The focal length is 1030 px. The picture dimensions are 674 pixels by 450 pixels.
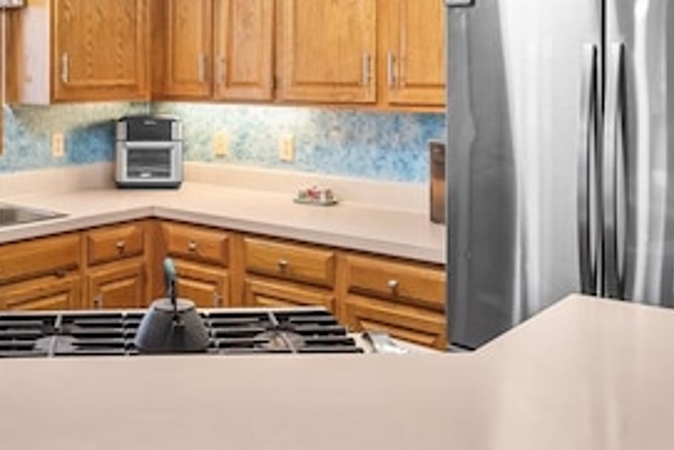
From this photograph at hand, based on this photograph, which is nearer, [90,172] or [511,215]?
[511,215]

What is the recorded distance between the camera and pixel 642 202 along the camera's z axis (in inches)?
113

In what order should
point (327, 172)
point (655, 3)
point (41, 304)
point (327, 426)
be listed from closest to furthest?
1. point (327, 426)
2. point (655, 3)
3. point (41, 304)
4. point (327, 172)

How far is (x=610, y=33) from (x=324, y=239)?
4.40ft

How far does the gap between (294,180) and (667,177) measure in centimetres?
217

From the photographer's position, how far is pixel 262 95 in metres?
4.41

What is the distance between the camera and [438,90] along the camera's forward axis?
3907 millimetres

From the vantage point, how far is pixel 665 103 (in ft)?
9.23

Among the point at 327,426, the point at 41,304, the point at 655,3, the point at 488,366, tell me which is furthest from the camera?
the point at 41,304

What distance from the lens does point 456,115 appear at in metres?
3.24

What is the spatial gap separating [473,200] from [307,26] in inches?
54.4

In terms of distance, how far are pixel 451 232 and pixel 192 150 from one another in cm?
212

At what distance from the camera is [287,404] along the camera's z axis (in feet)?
4.72

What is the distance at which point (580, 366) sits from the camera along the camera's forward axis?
66.3 inches

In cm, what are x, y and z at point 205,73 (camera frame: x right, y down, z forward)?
(-59, -68, 459)

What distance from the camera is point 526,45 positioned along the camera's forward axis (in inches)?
121

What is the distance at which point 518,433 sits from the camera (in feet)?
4.45

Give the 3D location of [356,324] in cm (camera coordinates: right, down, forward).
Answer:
(7, 36, 381)

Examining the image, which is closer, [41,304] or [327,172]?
[41,304]

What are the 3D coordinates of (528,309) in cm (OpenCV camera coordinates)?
(54, 24, 312)

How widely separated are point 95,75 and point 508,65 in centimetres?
207

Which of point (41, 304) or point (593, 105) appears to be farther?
point (41, 304)

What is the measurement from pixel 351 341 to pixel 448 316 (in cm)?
128
